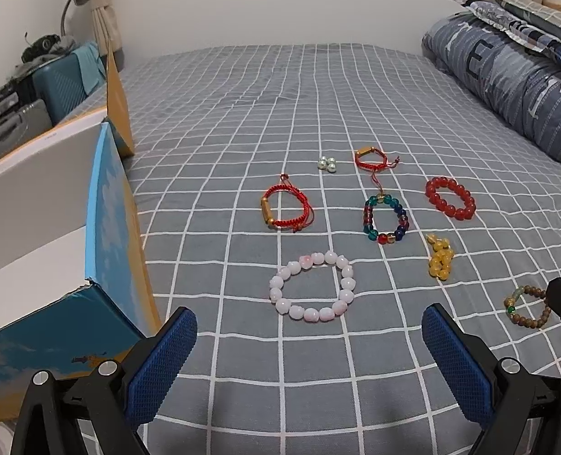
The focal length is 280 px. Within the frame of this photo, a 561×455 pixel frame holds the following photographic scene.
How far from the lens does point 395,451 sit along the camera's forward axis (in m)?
0.124

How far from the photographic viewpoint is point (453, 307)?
20.2 centimetres

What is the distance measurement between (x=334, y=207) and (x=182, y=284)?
0.581 ft

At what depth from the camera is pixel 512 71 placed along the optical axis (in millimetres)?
489

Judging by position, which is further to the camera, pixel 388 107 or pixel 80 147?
pixel 388 107

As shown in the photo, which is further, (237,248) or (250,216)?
(250,216)

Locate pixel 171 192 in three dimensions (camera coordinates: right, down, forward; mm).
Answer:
(-143, -46, 343)

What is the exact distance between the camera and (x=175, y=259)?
26.1 cm

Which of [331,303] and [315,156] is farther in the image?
[315,156]

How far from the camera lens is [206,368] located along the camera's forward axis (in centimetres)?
18.0

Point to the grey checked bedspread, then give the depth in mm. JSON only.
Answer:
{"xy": [310, 90], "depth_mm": 692}

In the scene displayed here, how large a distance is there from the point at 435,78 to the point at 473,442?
1.087m

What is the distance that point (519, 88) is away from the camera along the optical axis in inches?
18.70

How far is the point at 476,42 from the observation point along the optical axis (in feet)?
1.996

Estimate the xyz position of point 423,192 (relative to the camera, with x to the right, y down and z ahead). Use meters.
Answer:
(0.182, -0.046, 0.325)

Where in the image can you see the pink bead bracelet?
(311, 286)

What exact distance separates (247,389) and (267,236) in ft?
0.492

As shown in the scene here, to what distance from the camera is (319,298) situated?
0.736ft

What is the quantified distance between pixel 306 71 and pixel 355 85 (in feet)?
0.634

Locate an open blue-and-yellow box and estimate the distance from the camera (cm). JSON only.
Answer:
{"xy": [97, 226], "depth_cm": 13.6}
